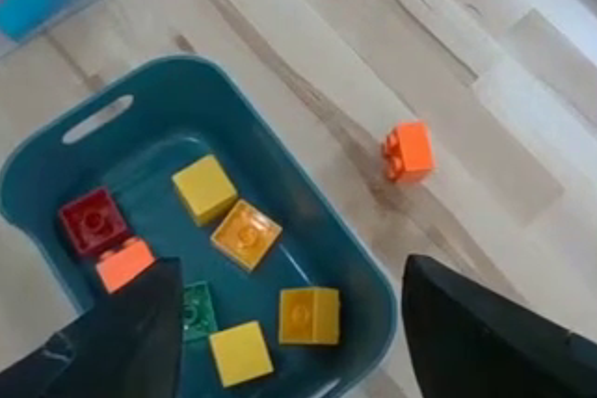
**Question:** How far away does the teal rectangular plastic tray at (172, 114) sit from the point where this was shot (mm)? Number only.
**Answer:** 391

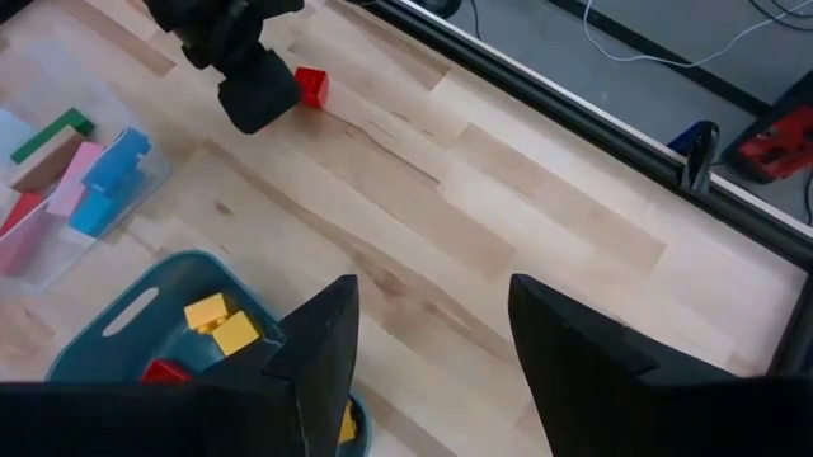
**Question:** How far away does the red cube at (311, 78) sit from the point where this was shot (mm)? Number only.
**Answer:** 422

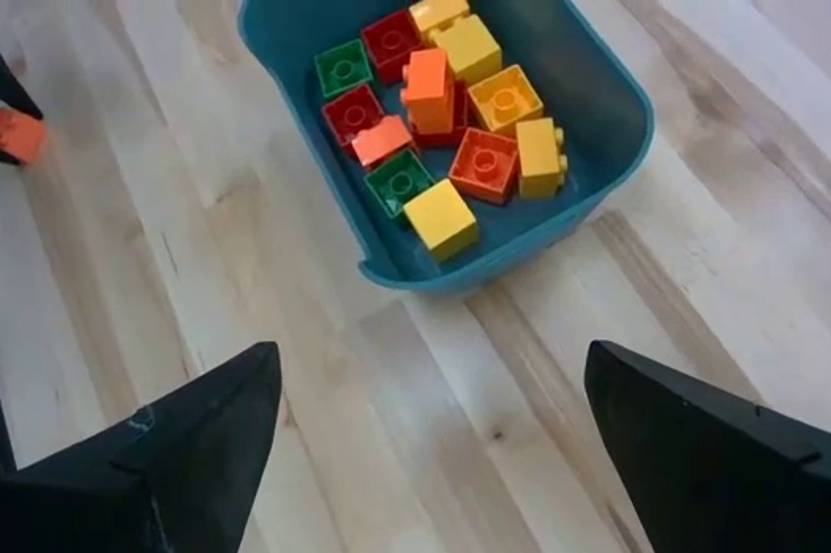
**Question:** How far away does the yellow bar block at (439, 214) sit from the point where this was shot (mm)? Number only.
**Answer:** 276

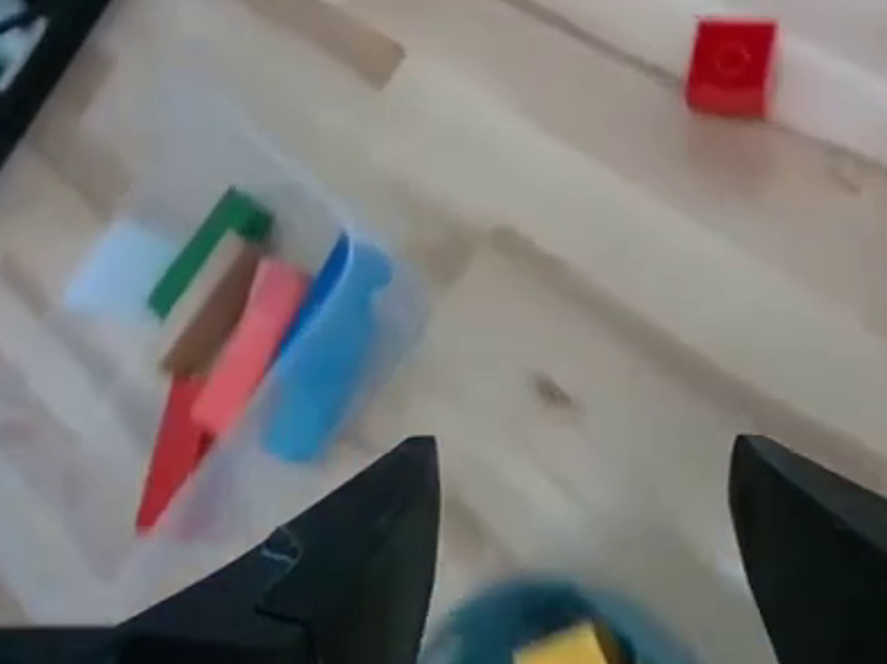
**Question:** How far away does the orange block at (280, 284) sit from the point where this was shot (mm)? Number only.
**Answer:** 329

